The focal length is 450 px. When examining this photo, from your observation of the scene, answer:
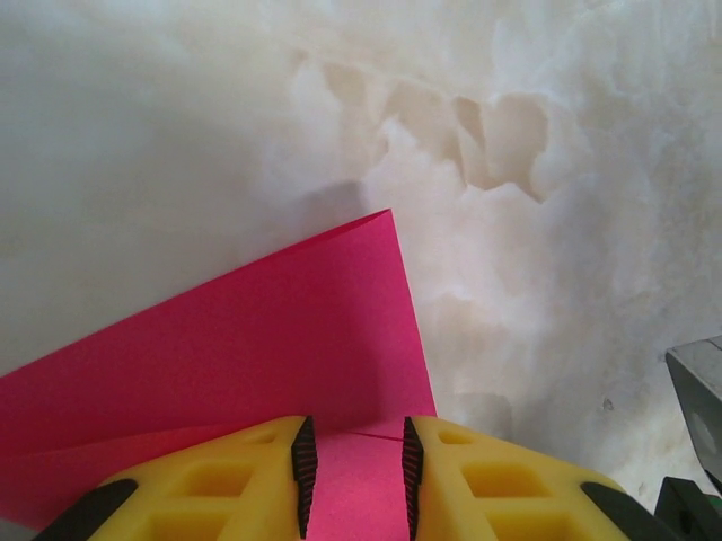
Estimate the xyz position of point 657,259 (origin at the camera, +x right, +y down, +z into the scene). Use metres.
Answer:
(0.131, -0.006, 0.190)

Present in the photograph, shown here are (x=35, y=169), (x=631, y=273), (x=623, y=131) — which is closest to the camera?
(x=35, y=169)

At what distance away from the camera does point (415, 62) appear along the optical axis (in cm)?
9.6

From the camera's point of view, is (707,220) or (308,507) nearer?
(308,507)

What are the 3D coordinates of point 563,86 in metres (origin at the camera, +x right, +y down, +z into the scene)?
(0.062, -0.055, 0.130)

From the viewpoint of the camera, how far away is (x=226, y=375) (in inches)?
3.20

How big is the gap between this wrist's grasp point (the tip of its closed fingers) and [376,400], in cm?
1.1

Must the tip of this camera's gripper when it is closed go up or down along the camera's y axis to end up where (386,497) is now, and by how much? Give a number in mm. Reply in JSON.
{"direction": "down", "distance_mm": 22}

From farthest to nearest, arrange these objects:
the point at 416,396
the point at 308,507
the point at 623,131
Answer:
the point at 623,131 → the point at 416,396 → the point at 308,507

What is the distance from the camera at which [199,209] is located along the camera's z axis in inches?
2.94

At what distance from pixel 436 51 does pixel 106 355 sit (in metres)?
0.090

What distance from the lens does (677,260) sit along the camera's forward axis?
0.204 m

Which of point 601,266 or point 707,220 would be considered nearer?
point 601,266

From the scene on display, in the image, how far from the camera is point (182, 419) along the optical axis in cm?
7.8

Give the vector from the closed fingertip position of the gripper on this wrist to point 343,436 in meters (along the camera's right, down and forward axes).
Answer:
(-0.003, 0.002, 0.006)

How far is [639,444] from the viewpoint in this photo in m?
0.214

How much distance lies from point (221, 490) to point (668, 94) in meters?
0.203

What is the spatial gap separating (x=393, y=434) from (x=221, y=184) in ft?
0.233

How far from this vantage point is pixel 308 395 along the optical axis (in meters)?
0.092

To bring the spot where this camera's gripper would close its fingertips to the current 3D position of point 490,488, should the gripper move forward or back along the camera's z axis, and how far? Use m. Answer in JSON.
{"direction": "back", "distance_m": 0.021}

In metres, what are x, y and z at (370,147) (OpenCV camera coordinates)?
(0.004, -0.027, 0.093)

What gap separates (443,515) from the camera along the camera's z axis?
62mm

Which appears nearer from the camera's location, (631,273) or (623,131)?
(623,131)

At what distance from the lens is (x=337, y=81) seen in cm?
8.6

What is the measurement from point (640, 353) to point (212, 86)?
0.206m

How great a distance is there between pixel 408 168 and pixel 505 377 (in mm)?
75

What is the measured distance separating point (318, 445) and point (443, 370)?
4.1 centimetres
